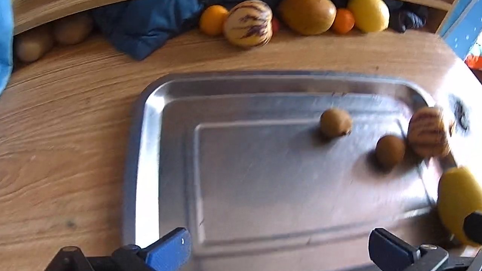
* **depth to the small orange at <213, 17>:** 276 millimeters
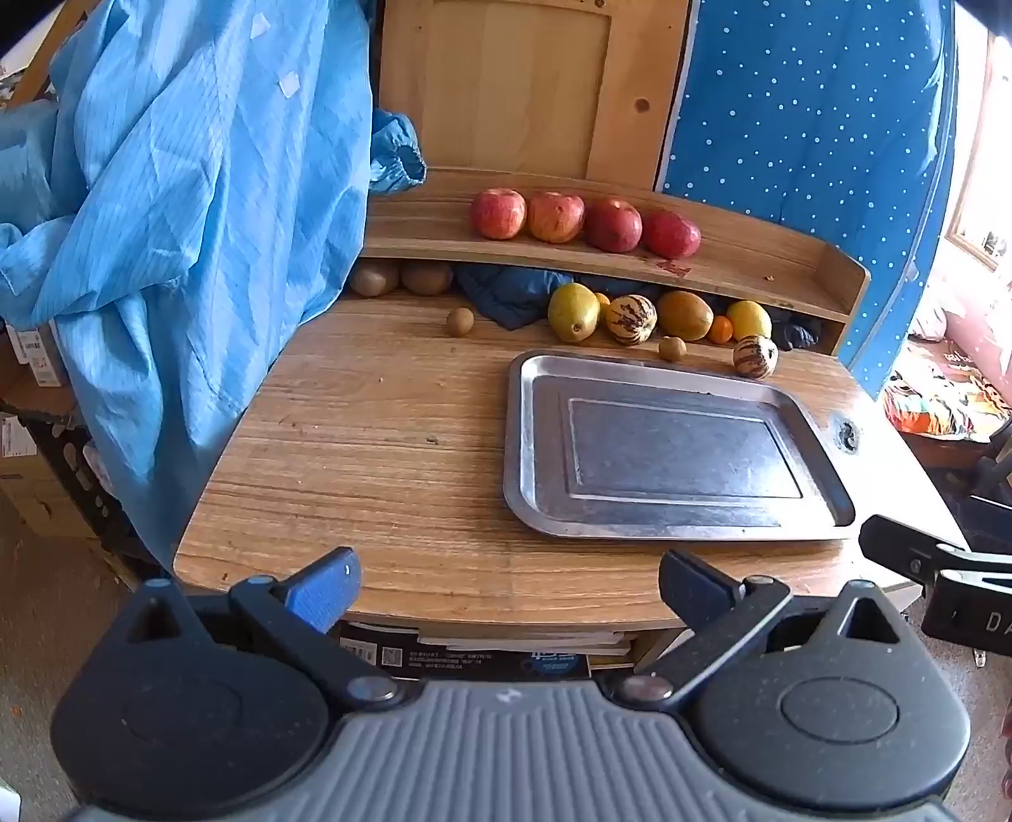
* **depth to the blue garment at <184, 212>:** 235 millimeters
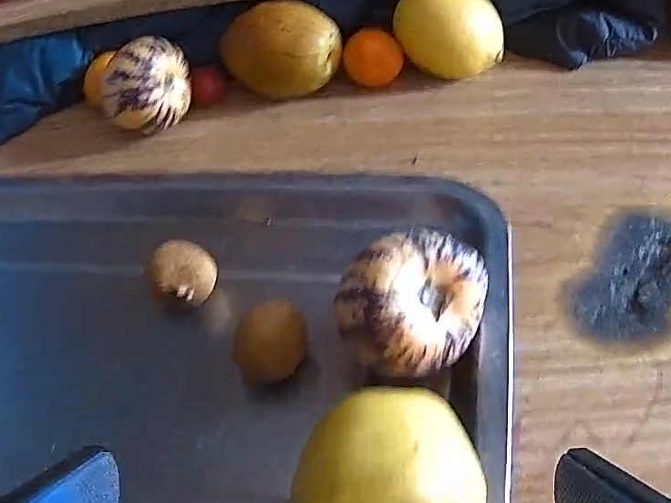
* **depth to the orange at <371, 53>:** 360 millimeters
